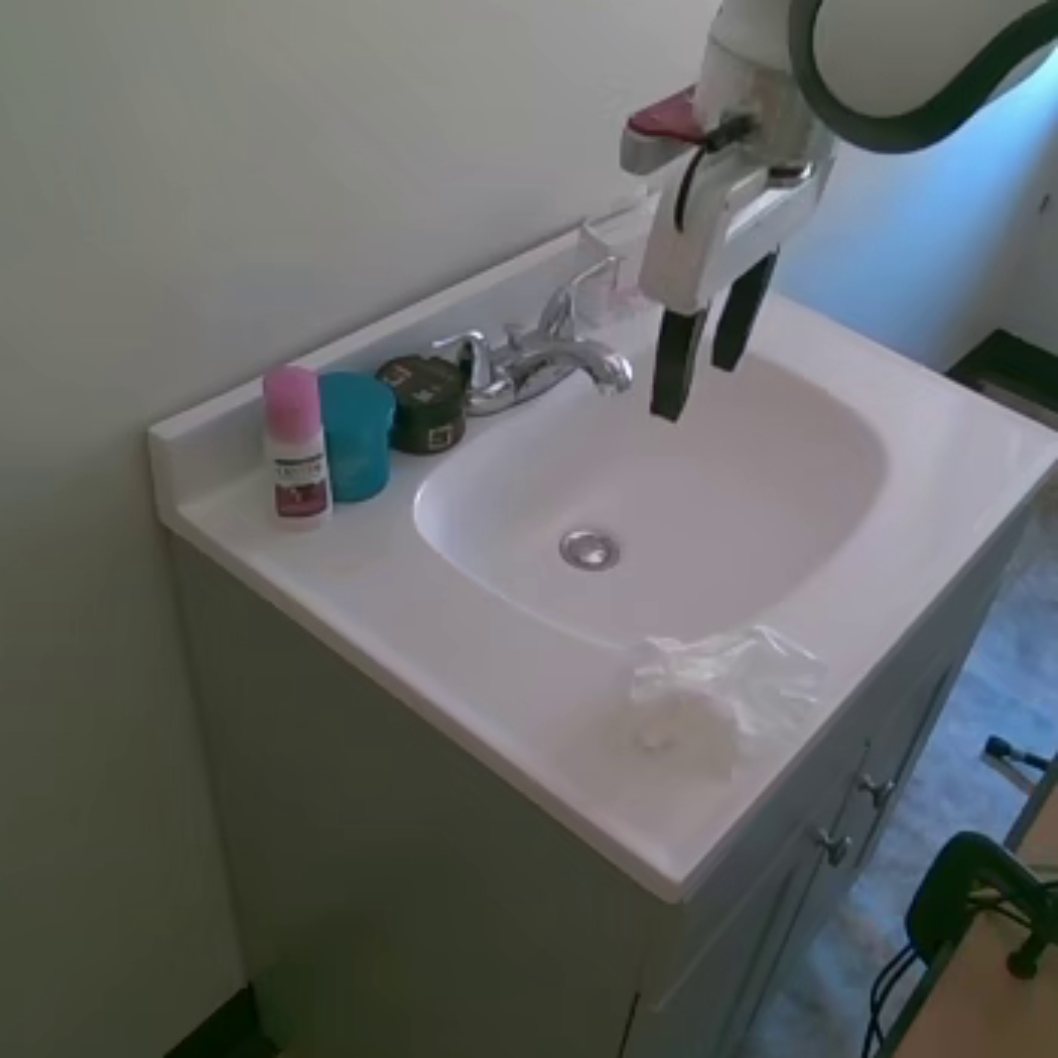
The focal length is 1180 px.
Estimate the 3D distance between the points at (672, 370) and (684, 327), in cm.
3.4
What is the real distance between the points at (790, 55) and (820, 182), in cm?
15.9
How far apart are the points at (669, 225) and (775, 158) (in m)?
0.074
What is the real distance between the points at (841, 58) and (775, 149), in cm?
13.1
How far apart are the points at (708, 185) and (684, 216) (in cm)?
2.0
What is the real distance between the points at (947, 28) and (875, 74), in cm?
3.4
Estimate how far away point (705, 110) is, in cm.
65.1
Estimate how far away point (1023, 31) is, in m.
0.486
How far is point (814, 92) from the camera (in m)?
0.540
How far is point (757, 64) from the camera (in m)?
0.629
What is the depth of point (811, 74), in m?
0.532
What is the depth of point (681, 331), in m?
0.701
